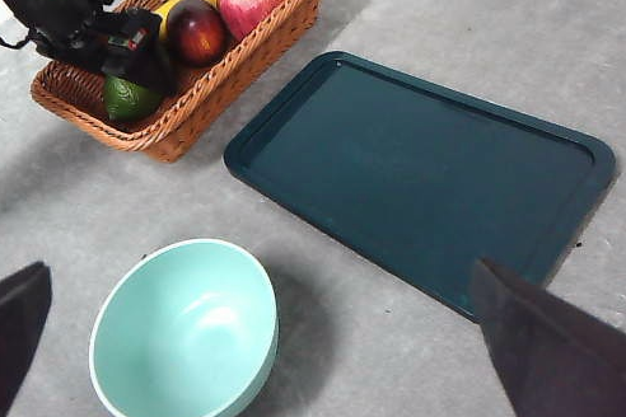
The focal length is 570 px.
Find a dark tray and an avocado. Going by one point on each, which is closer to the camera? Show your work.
Dark tray: at (416, 173), depth ≈ 43.6 cm
Avocado: at (130, 101), depth ≈ 53.2 cm
Depths: 43.6 < 53.2
Closer: dark tray
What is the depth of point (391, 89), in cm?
50.1
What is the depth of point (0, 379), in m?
0.10
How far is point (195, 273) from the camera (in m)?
0.40
